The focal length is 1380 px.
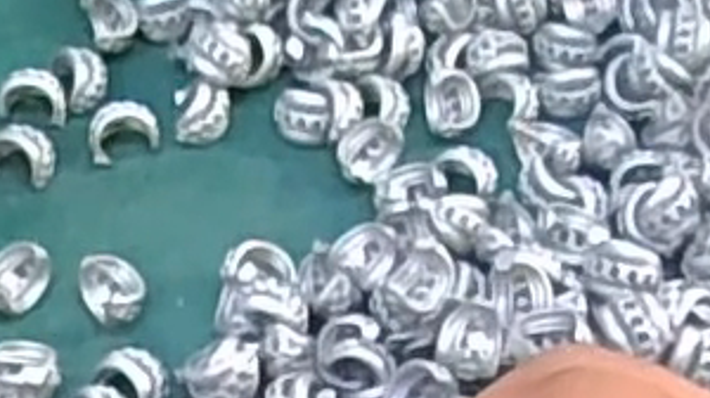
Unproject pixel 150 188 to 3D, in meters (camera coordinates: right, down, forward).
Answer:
(-0.053, -0.003, 0.353)

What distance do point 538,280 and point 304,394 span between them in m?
0.06

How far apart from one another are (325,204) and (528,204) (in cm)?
5.1

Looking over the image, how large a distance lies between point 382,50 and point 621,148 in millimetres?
67

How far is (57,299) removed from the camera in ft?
1.07

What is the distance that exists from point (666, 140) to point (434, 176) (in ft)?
0.20

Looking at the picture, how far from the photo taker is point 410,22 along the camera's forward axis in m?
0.37

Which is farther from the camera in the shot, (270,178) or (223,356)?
(270,178)

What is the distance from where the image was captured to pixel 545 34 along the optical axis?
379 millimetres

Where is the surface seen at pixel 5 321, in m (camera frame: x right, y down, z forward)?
(-0.083, 0.029, 0.324)

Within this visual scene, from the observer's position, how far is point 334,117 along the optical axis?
357mm

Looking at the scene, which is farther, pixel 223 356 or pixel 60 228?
pixel 60 228

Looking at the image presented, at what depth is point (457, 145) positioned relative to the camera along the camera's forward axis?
1.168 ft

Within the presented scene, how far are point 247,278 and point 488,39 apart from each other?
10.1cm

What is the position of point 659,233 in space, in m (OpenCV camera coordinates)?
(0.071, 0.008, 0.328)

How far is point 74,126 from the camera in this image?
357 millimetres

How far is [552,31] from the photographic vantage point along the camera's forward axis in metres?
0.38

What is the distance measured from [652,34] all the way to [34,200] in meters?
0.17

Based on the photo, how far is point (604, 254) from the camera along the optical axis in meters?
0.32

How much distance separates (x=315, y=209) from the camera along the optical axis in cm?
35.0
